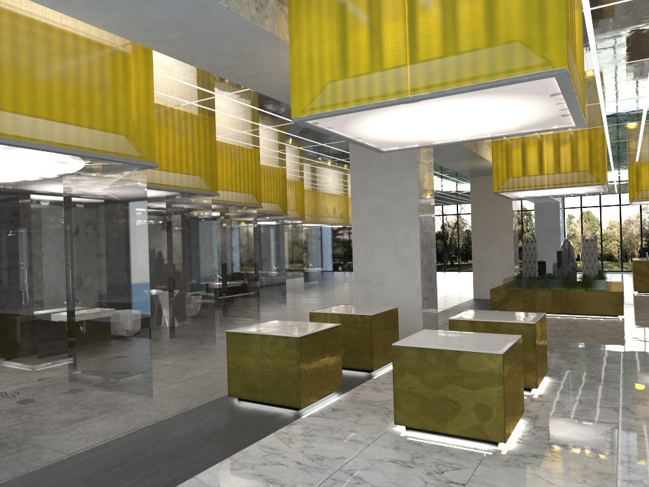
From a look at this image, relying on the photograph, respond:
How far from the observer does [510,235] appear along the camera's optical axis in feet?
86.5

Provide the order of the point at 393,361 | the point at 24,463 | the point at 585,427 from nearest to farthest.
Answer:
the point at 24,463 → the point at 393,361 → the point at 585,427

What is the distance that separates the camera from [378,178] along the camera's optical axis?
14.1 metres

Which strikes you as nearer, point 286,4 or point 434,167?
point 286,4

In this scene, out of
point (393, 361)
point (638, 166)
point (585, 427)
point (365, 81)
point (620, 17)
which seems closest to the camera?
point (365, 81)

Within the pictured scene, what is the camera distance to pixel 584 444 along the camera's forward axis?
7.57 m

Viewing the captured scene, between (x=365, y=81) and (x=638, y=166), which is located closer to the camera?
(x=365, y=81)

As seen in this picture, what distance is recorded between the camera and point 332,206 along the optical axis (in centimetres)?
3674

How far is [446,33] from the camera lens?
678 cm

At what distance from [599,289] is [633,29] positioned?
1136cm

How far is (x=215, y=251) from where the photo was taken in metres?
23.3

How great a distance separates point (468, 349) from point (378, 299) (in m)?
6.83

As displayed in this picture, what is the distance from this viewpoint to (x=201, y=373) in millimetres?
10772

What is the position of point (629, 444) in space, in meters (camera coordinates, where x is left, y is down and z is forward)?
(-3.50, 2.39, 7.63)

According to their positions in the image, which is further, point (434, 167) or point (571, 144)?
point (434, 167)

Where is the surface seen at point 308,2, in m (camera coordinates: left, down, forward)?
(0.21, -3.14, 7.47)

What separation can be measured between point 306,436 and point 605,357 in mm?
8340

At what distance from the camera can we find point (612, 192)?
4706cm

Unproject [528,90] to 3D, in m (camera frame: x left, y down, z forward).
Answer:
(-2.23, -1.72, 7.03)

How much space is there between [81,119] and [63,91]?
0.46 m

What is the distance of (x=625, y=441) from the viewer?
7765mm

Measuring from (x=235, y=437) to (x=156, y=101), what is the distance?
26.6 feet

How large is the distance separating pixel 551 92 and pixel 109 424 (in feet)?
22.9
